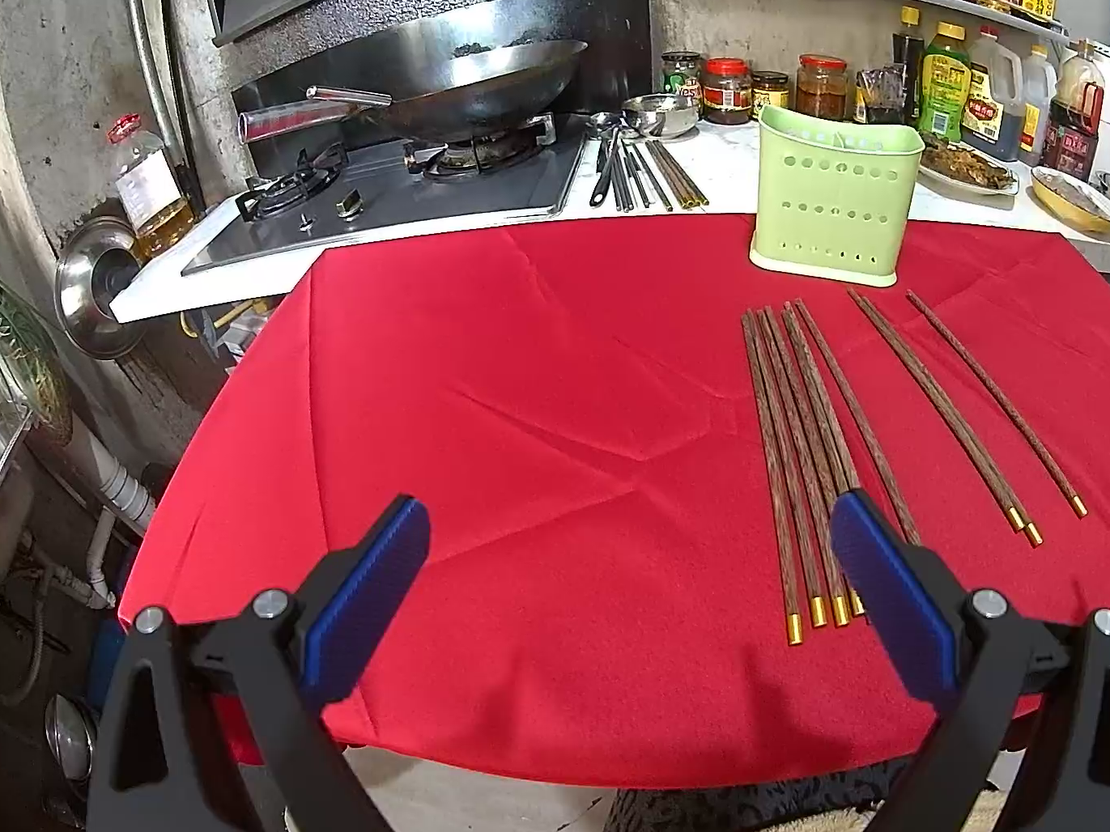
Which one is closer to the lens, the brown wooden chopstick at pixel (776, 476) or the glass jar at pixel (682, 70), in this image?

Weighing the brown wooden chopstick at pixel (776, 476) against the glass jar at pixel (682, 70) for camera distance, the nearer is the brown wooden chopstick.

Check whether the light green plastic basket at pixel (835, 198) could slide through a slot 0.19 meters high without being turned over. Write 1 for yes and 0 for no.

1

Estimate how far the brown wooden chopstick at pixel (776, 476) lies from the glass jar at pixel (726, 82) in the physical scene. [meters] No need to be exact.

The distance separating the glass jar at pixel (726, 82) and the brown wooden chopstick at pixel (776, 476) is roughly 0.71 meters.

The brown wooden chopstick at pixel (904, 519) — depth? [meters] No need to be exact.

The image puts the brown wooden chopstick at pixel (904, 519) at a depth of 0.25 meters.

